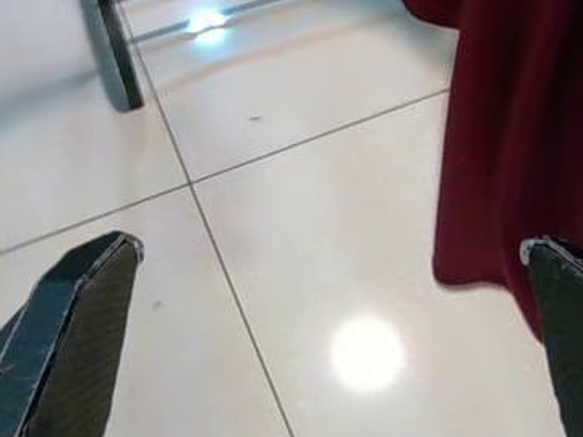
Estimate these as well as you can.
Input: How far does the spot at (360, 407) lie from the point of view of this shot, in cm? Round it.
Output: approximately 82 centimetres
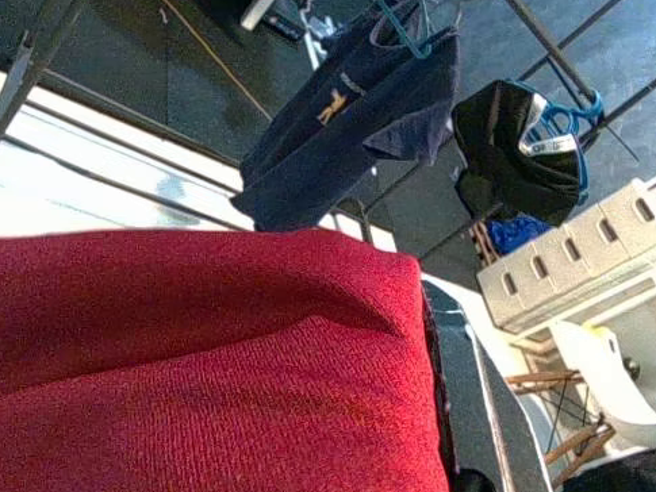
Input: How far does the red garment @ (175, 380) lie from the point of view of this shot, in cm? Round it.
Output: approximately 7 centimetres
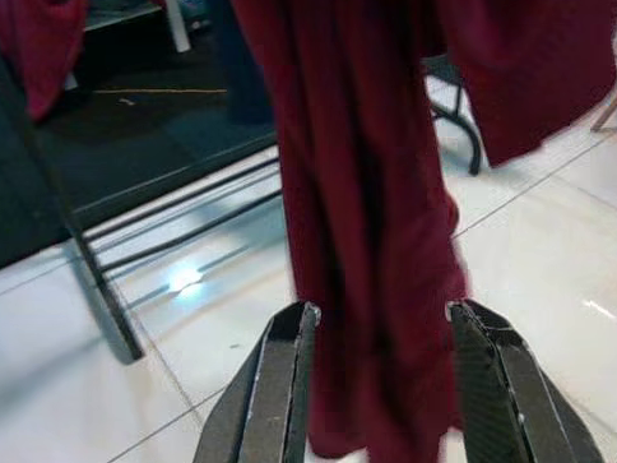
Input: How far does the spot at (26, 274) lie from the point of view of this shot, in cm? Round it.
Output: approximately 124 centimetres
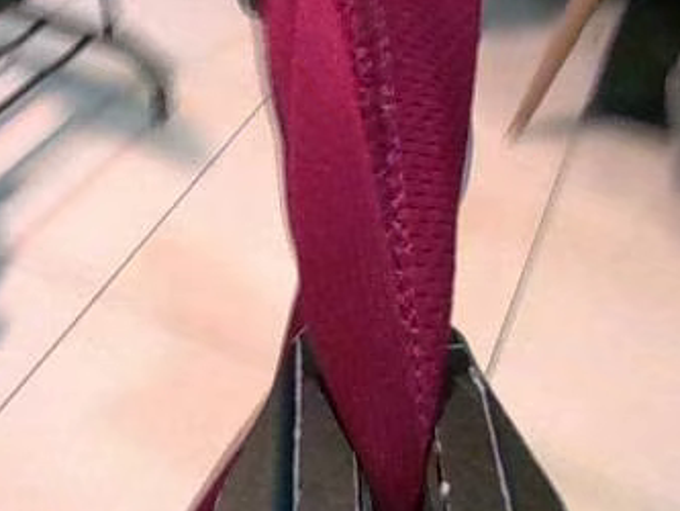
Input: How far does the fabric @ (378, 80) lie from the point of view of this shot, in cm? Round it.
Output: approximately 8 centimetres
